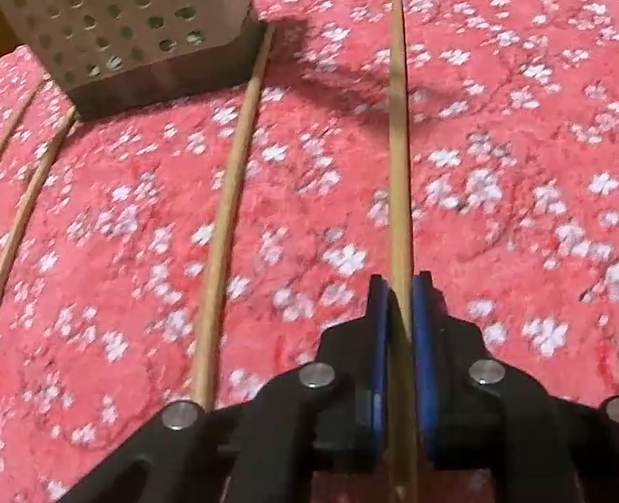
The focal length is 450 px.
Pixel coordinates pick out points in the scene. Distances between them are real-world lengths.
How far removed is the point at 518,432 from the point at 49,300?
0.615 ft

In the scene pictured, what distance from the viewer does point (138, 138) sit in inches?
8.40

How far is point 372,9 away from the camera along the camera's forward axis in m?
0.217

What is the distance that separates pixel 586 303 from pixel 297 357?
0.286 ft

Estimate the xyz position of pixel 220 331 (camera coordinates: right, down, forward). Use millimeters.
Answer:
(-30, 27, 144)

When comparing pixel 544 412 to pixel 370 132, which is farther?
pixel 370 132

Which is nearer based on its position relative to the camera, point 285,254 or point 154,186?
point 285,254

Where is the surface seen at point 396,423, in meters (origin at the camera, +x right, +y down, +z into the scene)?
(0.021, 0.047, 0.111)

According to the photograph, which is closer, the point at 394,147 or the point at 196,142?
the point at 394,147

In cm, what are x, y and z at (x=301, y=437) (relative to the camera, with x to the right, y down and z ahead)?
(-0.2, 3.1, 6.9)

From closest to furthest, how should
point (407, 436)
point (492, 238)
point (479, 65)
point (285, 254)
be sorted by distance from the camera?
point (407, 436) → point (492, 238) → point (285, 254) → point (479, 65)

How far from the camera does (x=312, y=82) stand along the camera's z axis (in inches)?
7.67

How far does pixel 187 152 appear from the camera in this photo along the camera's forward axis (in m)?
0.194

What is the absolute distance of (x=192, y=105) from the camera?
0.699 feet

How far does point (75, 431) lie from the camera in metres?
0.140

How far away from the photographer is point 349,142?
16.9 centimetres

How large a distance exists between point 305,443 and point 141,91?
0.697 ft

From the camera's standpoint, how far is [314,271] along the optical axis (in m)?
0.145

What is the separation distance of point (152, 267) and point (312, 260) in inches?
2.57

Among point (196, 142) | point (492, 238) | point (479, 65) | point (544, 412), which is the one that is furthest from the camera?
point (196, 142)

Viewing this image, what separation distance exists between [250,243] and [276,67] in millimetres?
102

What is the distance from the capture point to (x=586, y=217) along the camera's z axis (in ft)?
0.403

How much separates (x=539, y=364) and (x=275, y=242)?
0.094 m
